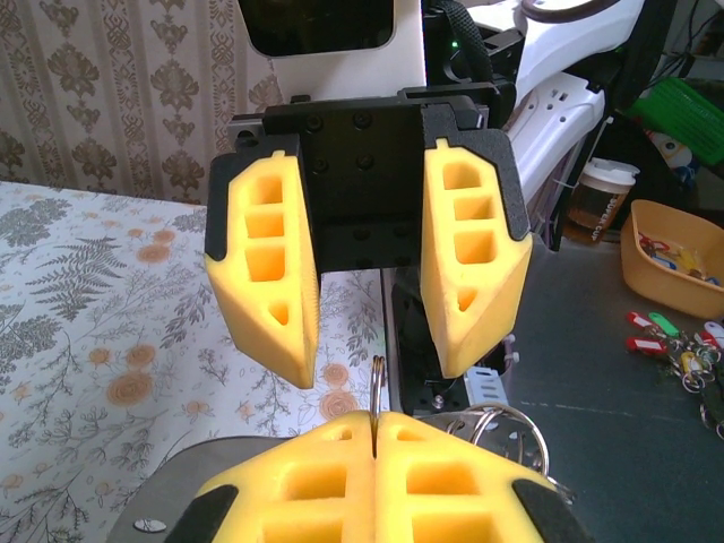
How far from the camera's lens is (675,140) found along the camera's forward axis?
1.166 m

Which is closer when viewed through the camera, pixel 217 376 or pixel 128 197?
pixel 217 376

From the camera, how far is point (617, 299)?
0.663 m

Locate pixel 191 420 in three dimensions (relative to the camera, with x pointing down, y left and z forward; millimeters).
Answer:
(137, 162, 407)

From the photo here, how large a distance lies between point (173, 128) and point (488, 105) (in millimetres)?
647

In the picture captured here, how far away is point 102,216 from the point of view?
62.9 cm

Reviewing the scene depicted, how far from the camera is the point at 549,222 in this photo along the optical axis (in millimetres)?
751

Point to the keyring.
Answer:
(375,385)

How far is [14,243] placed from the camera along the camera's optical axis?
0.555 meters

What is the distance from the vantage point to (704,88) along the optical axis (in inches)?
44.37

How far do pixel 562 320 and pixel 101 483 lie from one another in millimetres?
559

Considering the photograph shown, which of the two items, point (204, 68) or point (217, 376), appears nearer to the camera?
point (217, 376)

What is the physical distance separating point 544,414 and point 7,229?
0.708m

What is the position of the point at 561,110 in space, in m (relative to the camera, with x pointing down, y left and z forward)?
(-0.149, -0.180, 0.402)

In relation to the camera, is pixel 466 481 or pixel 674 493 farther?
pixel 674 493

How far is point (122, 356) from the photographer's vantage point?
0.449 metres

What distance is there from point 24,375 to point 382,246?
424mm

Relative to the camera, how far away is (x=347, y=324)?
1.762 ft
